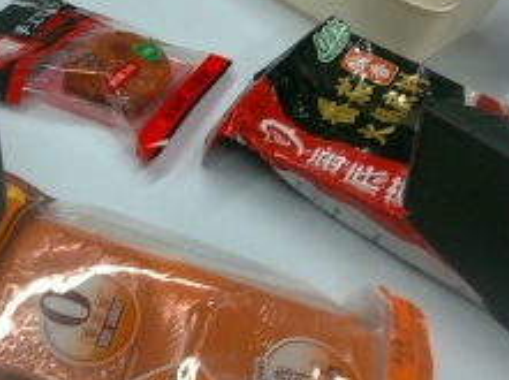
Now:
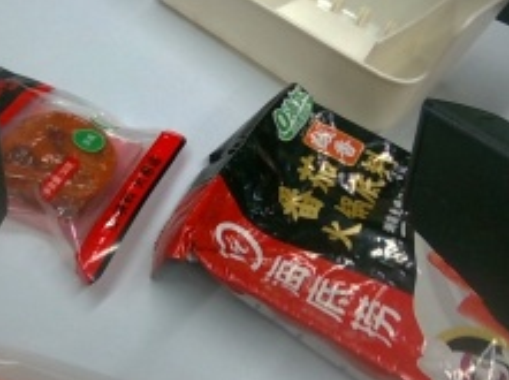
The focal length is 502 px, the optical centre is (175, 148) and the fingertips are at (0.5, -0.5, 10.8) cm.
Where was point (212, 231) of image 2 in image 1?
[258, 123]
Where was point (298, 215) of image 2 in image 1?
[335, 120]
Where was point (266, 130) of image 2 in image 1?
[306, 53]
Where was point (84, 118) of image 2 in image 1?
[142, 37]
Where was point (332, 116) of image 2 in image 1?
[369, 44]
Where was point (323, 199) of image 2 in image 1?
[359, 109]
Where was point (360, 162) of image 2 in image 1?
[394, 82]
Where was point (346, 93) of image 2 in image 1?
[382, 25]
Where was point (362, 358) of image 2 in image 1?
[394, 218]
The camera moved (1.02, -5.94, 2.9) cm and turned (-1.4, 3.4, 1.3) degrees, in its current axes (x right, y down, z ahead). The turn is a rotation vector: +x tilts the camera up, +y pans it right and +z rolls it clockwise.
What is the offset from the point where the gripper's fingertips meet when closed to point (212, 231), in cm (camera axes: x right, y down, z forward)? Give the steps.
In image 1: (258, 123)
Lens distortion: small
Without the rotation = (258, 123) rotated by (1.4, -3.4, -1.3) degrees = (227, 109)
Shift in y = 109 - 231 = -122 px
Pixels from centre = 109 - 148 = -39 px
Depth = (focal length × move down - pixels from centre × move ahead) / shift = (502 × (-5.94) - (-39) × 2.9) / (-122) = (-2981.88 - (-113.1)) / (-122) = -2868.78 / (-122) = 23.5 cm
Right of the camera = (x - centre x) × depth / focal length = (212 - 175) × 23.5 / 502 = 1.7 cm
Down from the camera = (y - centre y) × depth / focal length = (231 - 148) × 23.5 / 502 = 3.9 cm
From the fingertips = (right, down, depth) - fingertips = (1.7, 3.9, 23.5) - (0.5, -0.5, 10.8) = (1.2, 4.4, 12.7) cm
If I closed now, would that point be between the fingertips? no
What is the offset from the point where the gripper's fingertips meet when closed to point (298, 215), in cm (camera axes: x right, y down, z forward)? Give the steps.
In image 1: (335, 120)
Lens distortion: small
Without the rotation = (335, 120) rotated by (1.4, -3.4, -1.3) degrees = (302, 105)
Shift in y = 105 - 215 = -110 px
Pixels from centre = 105 - 148 = -43 px
Depth = (focal length × move down - pixels from centre × move ahead) / shift = (502 × (-5.94) - (-43) × 2.9) / (-110) = (-2981.88 - (-124.7)) / (-110) = -2857.18 / (-110) = 26.0 cm
Right of the camera = (x - centre x) × depth / focal length = (298 - 175) × 26.0 / 502 = 6.4 cm
Down from the camera = (y - centre y) × depth / focal length = (215 - 148) × 26.0 / 502 = 3.5 cm
From the fingertips = (right, down, depth) - fingertips = (6.4, 3.5, 26.0) - (0.5, -0.5, 10.8) = (5.9, 4.0, 15.2) cm
If I closed now, would that point be between the fingertips? no
